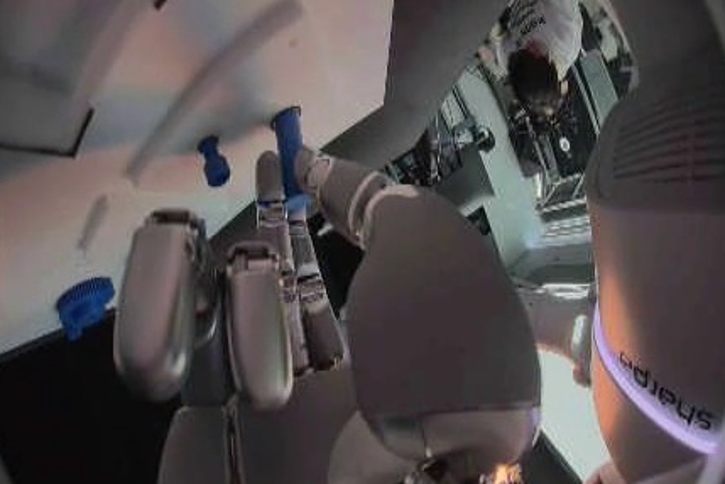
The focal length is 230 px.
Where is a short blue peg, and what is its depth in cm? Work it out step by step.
Pixel: (213, 159)
Endpoints: (208, 138), (221, 185)
Apparent size = sqrt((221 - 208)**2 + (185 - 138)**2) = 49 px
True size ~ 2.3 cm
Depth = focal length * true size / apparent size = 230 * 2.3 / 49 = 10.8 cm
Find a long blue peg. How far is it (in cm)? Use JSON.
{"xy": [288, 149], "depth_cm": 12.5}
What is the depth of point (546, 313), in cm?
33.7
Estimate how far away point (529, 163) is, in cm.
243.9
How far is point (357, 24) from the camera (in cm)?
10.5
